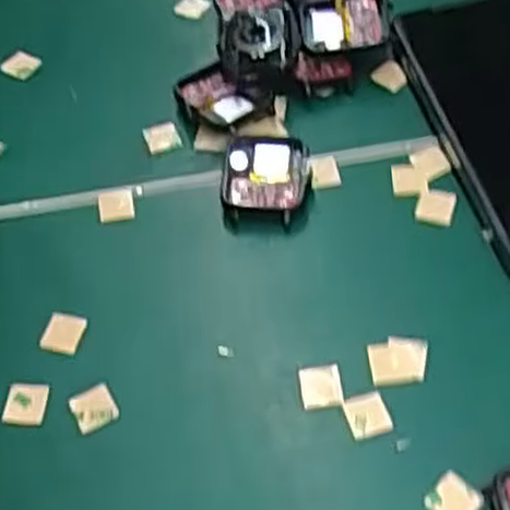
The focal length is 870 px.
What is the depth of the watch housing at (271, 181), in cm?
39.1
